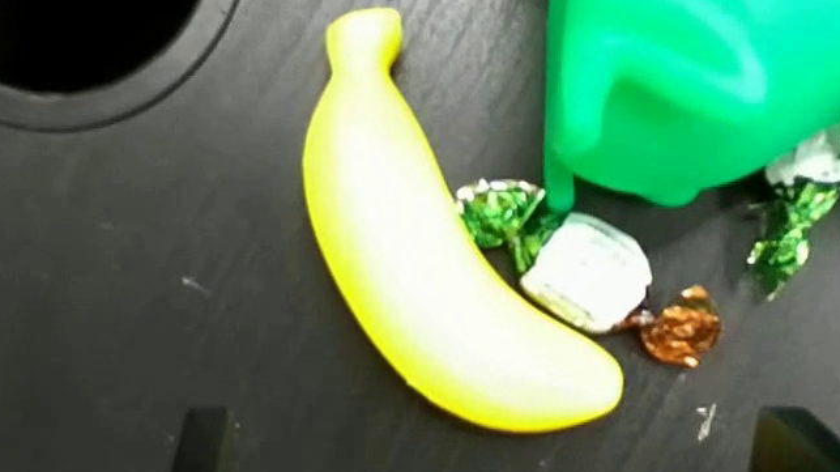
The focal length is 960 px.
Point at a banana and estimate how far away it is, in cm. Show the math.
Position in the image: (478, 351)
Edges: (327, 86), (542, 430)
Size in the image = √((542 - 327)² + (430 - 86)²) = 406 px
Actual size ≈ 8.7 cm
Depth = focal length × actual size / size in the image = 960 × 8.7 / 406 = 20.6 cm
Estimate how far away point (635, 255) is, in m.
0.198
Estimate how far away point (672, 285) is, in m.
0.210
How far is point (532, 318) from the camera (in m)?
0.199
